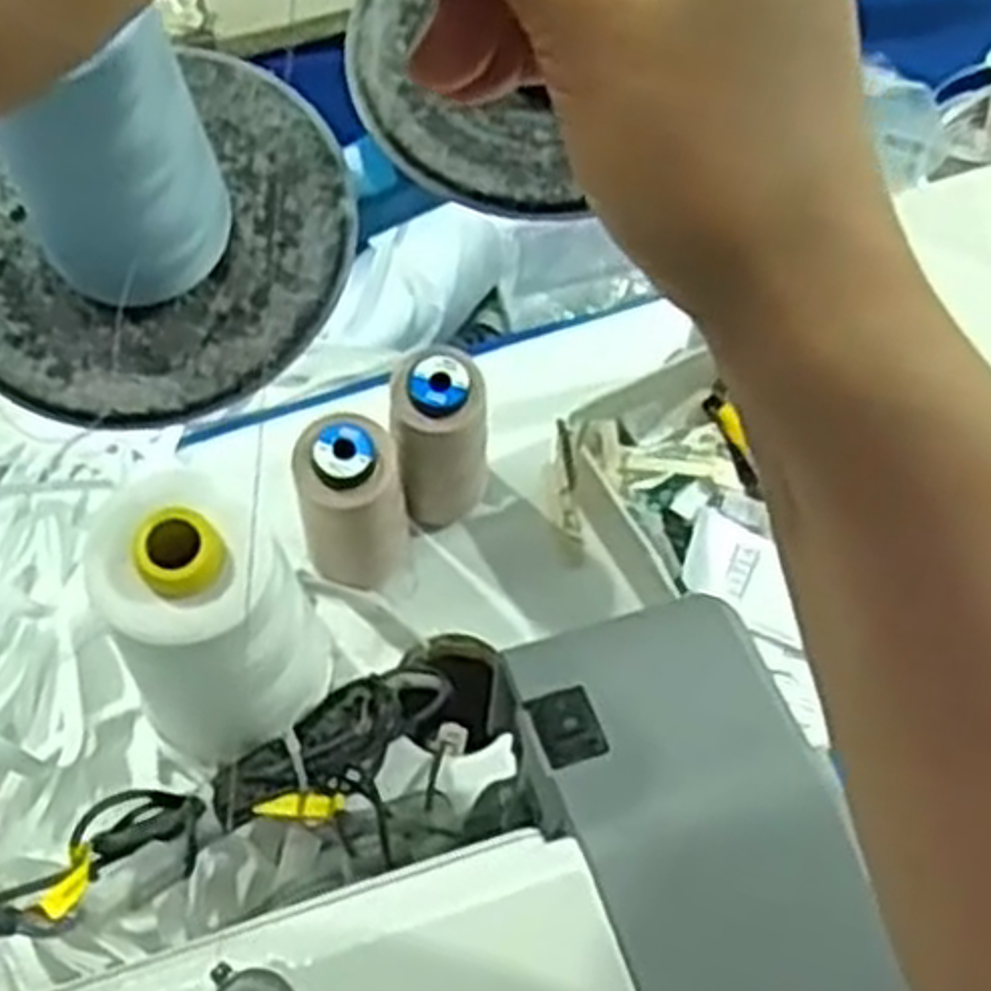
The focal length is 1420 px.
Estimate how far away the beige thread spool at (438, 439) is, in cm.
66.8
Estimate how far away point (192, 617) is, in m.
0.56
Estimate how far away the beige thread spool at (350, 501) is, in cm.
65.7
